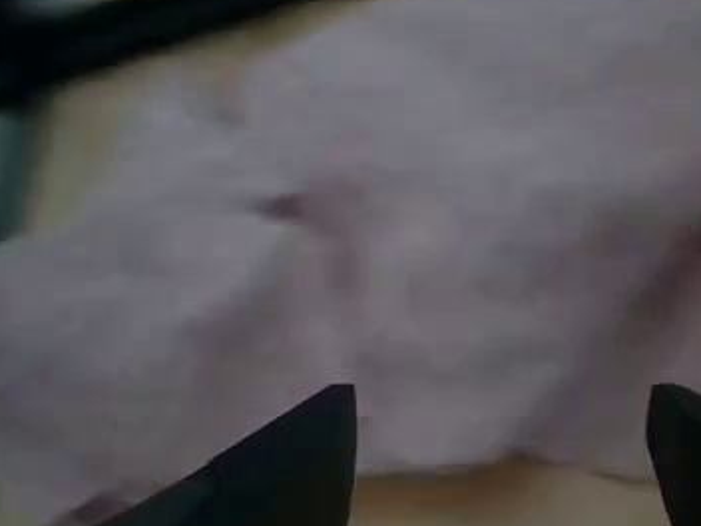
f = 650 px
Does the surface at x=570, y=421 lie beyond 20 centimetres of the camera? Yes.
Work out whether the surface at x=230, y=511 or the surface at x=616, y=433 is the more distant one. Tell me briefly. The farther one is the surface at x=616, y=433.
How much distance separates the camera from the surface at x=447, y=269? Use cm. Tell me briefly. It's about 23.9 centimetres away.
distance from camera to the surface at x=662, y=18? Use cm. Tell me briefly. Depth: 24.6 centimetres.
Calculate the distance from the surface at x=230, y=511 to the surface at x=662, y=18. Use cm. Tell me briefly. Looks like 25.7 centimetres.
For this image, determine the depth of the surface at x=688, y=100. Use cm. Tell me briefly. Its depth is about 22.2 centimetres.
